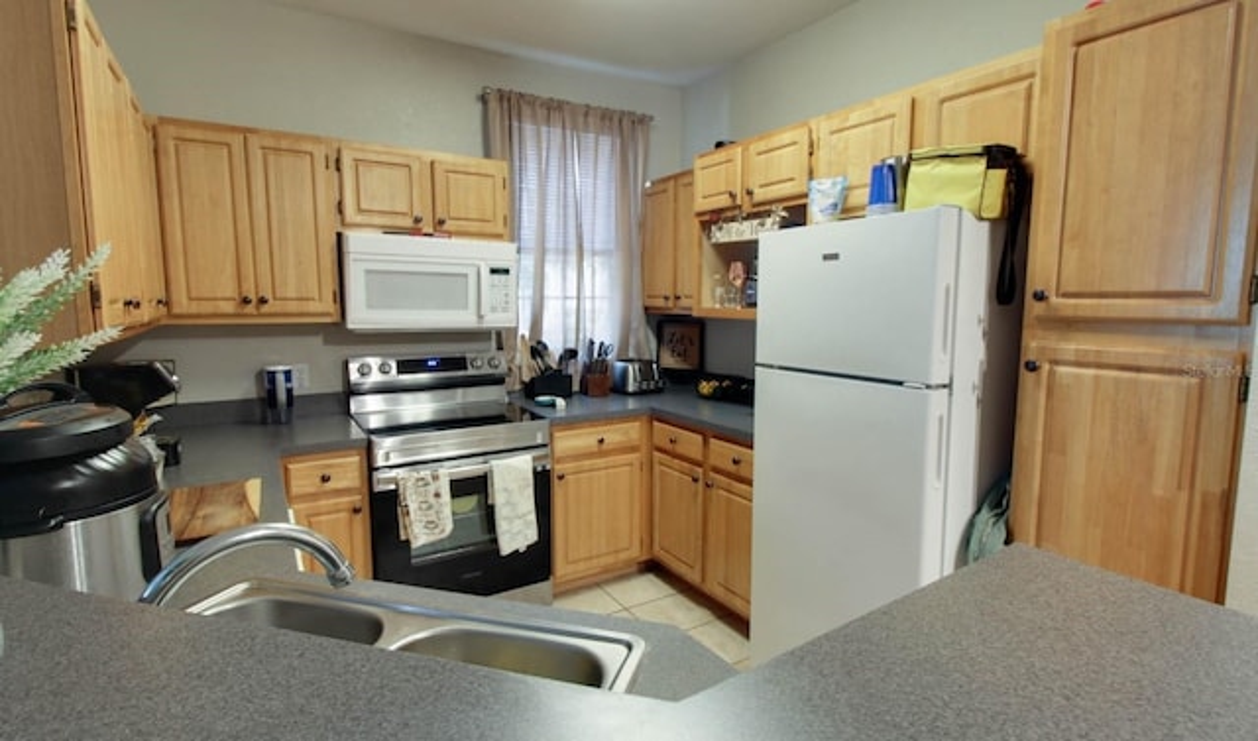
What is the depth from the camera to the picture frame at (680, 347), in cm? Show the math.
Opposite edges: (680, 316), (680, 372)
Actual span across the line of sight ≈ 33.5 cm
Apparent span = 372 - 316 = 56 px
Focal length ≈ 620 px
Depth = focal length * actual span / apparent span = 620 * 33.5 / 56 = 370.9 cm
